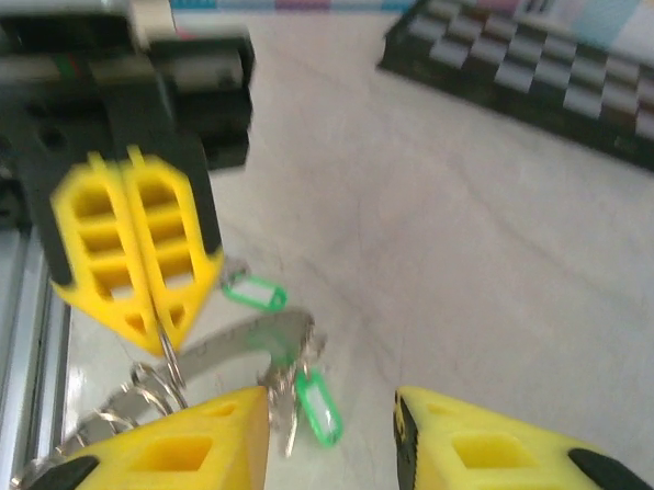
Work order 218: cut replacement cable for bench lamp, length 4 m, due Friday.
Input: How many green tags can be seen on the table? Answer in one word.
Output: Two
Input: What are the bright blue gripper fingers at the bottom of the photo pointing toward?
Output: The gripper fingers at the bottom of the photo are yellow, not blue.
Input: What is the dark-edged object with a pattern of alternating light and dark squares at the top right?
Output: A checkerboard
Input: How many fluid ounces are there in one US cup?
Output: 8 fluid ounces
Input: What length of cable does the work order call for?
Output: The work order calls for 4 m of cable.
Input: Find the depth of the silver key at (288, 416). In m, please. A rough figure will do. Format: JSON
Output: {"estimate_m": 0.27}
